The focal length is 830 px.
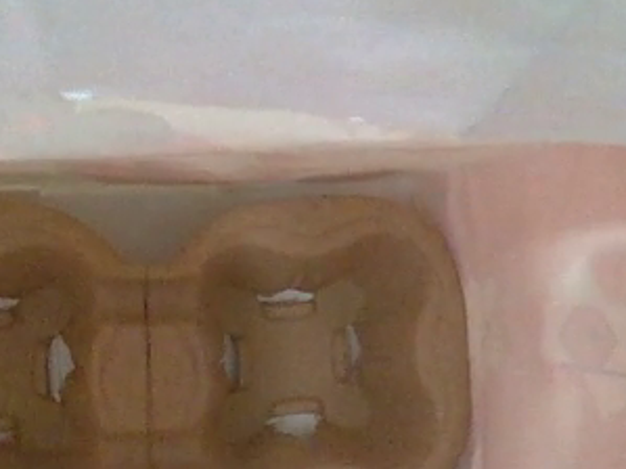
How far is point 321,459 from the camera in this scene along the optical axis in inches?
11.56

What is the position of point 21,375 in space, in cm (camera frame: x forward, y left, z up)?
(28.5, 10.1, -4.9)

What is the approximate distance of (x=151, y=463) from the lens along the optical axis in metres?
0.26

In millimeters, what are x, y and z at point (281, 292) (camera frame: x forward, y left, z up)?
(311, 12, -22)

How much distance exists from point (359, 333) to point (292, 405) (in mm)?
38

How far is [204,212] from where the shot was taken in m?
0.30

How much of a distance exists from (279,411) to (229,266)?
62 mm

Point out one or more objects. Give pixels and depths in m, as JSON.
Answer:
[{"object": "brown cardboard cup carrier", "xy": [109, 367], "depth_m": 0.265}]

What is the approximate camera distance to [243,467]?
0.922 ft

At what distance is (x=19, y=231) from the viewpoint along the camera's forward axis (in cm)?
25.5

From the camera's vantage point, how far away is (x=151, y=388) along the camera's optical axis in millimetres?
268

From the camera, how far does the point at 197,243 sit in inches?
11.00

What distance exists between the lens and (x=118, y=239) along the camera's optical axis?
294mm
